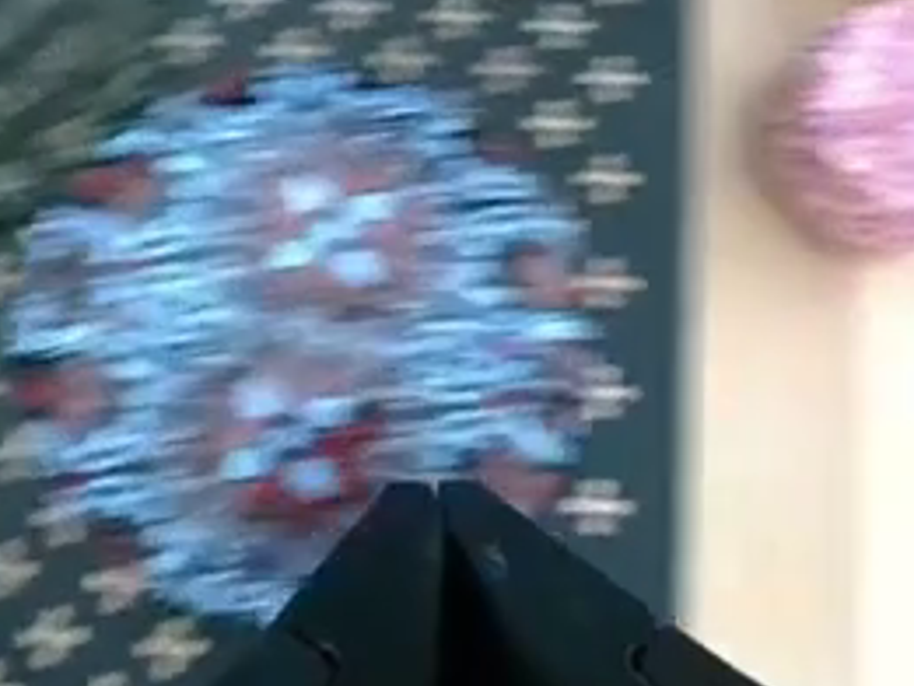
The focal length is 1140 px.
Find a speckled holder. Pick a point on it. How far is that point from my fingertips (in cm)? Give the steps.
Where the fingertips would meet: at (427, 531), depth ≈ 11.0 cm
Speckled holder: at (299, 334), depth ≈ 16.2 cm
Forward = object depth - fingertip depth = 16.2 - 11.0 = 5.2 cm
Right of the fingertips ≈ -1.3 cm
Down from the fingertips ≈ -1.9 cm
Distance = sqrt(forward^2 + right^2 + down^2) = sqrt(5.2^2 + (-1.3)^2 + (-1.9)^2) = 5.7 cm
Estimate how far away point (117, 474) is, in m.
0.157
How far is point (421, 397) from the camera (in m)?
0.160
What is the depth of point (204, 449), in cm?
15.8
